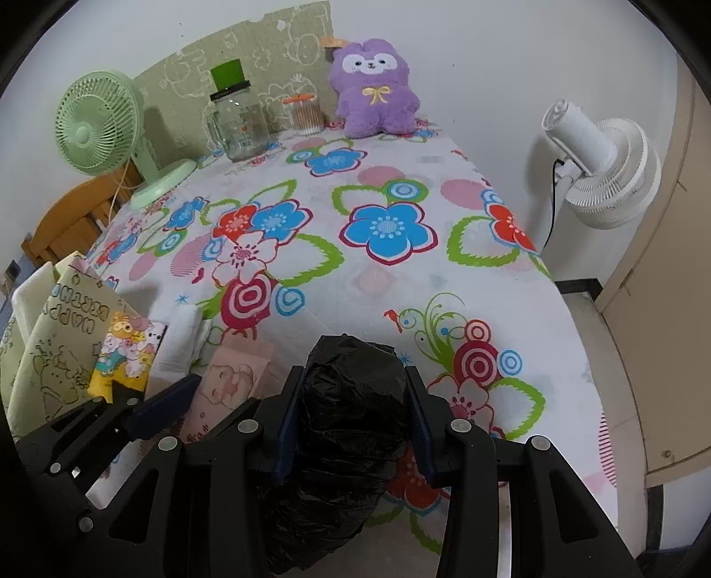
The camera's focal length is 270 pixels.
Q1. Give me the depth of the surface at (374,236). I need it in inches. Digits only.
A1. 8.7

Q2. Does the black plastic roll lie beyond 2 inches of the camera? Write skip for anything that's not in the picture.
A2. yes

